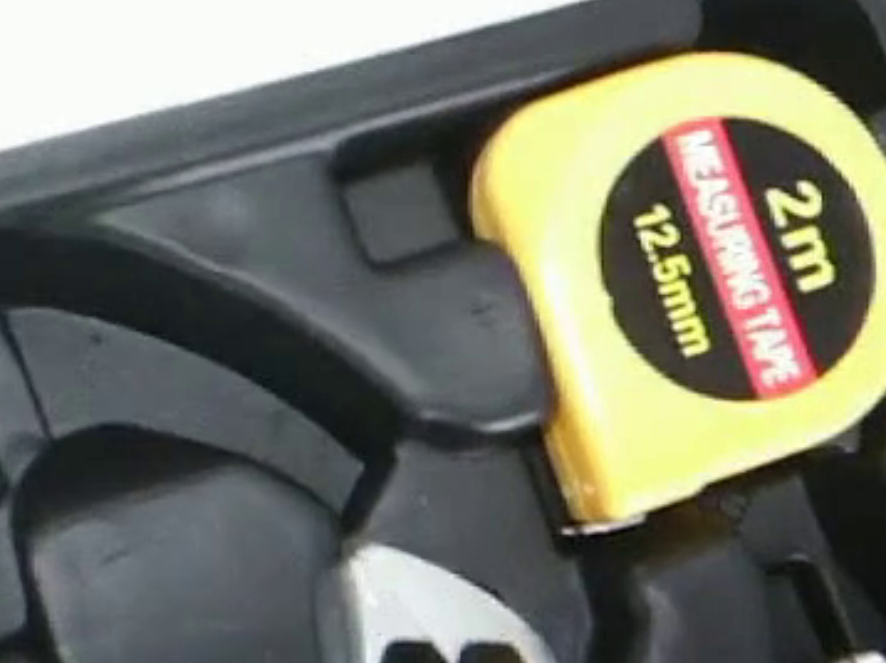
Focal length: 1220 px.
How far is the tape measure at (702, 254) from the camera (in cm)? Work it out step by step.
Physical span ≈ 5.5 cm
Edges: (640, 67), (772, 462)
Span in pixels = √((772 − 640)² + (462 − 67)²) = 416 px
Distance = focal length × physical span / span in pixels = 1220 × 5.5 / 416 = 16.1 cm
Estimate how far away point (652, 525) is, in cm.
15.9
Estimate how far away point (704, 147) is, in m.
0.161
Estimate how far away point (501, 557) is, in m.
0.154
